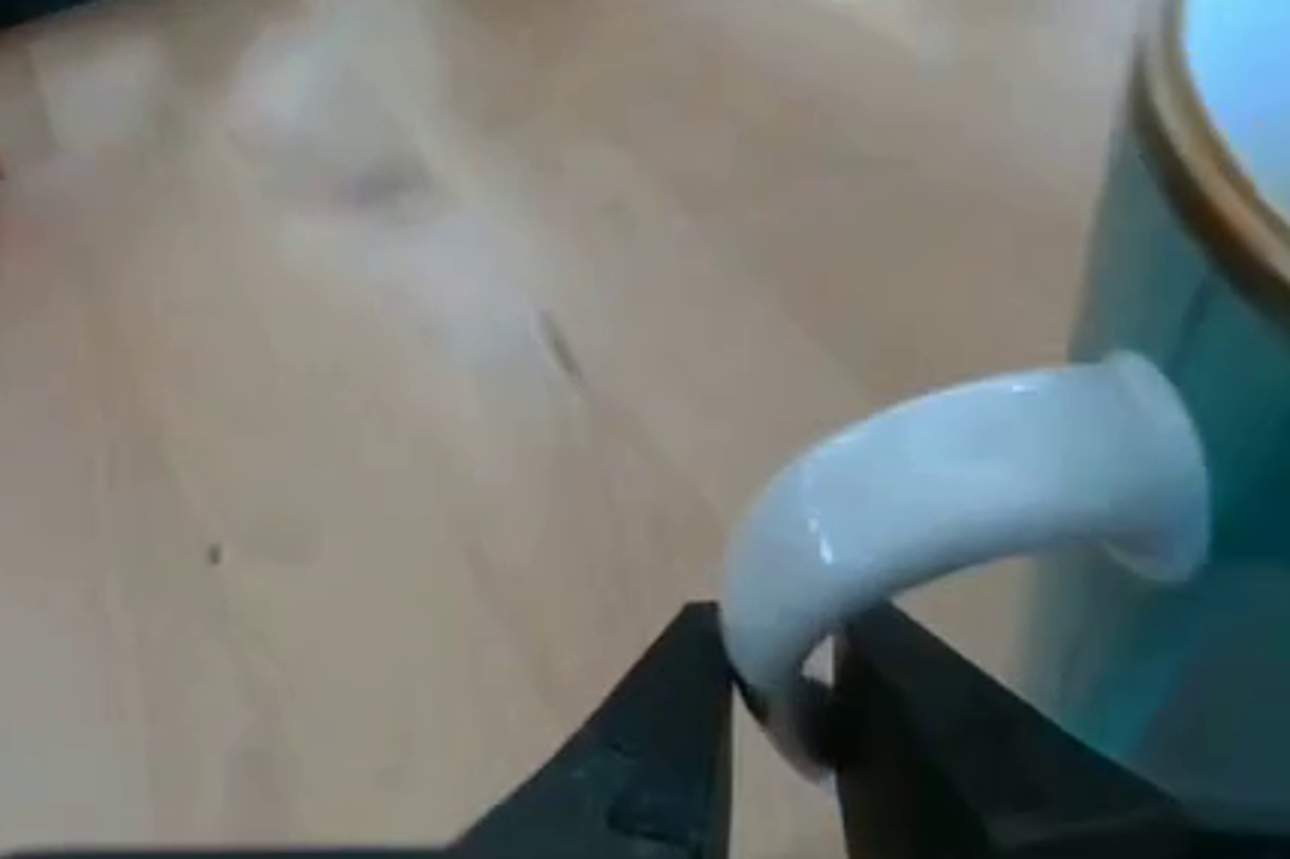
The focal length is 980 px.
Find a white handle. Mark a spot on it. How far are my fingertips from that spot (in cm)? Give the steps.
Where the fingertips would meet: at (770, 652), depth ≈ 10.9 cm
White handle: at (1047, 459), depth ≈ 8.3 cm
Forward = object depth - fingertip depth = 8.3 - 10.9 = -2.6 cm
Right of the fingertips ≈ 2.1 cm
Down from the fingertips ≈ -2.1 cm
Total distance = √(forward² + right² + down²) = √((-2.6)² + 2.1² + (-2.1)²) = 3.9 cm
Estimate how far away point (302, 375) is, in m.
0.23
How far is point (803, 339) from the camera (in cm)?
22.1
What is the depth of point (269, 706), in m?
0.18
